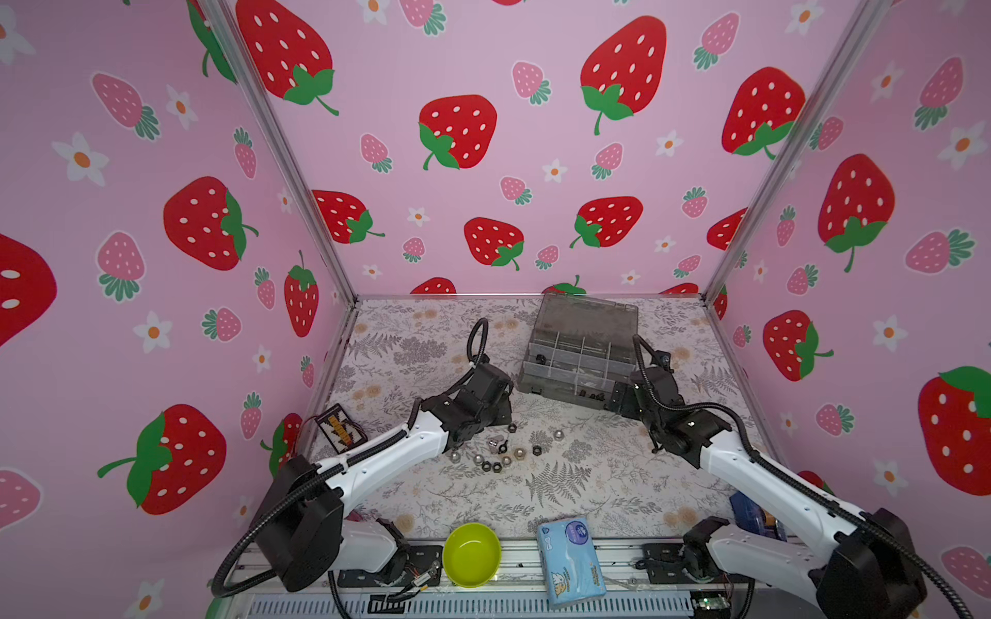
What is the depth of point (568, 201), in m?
1.013
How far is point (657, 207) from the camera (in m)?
1.034
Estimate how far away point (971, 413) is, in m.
0.550
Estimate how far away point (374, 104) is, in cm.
82.9
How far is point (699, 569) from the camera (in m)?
0.663
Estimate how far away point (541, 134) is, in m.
0.882
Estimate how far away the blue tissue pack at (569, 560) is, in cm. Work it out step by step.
Opposite edges: (542, 567), (596, 553)
Actual size ≈ 10.6 cm
Apparent size = √((596 − 542)² + (567 − 553)²) = 56 px
Focal length ≈ 380 px
Distance = focal length × actual size ÷ apparent size = 380 × 10.6 ÷ 56 = 71.9 cm
